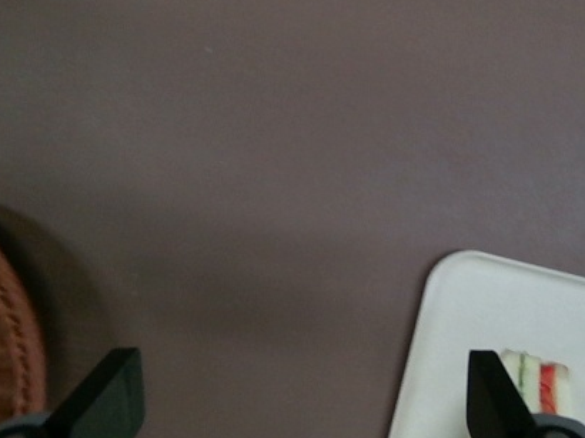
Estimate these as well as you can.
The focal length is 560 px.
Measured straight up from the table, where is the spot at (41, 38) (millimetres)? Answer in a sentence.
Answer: Measured up from the table, the spot at (41, 38) is at 0 mm.
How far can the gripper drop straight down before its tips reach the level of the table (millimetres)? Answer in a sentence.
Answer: The fingertips are 258 mm off the table.
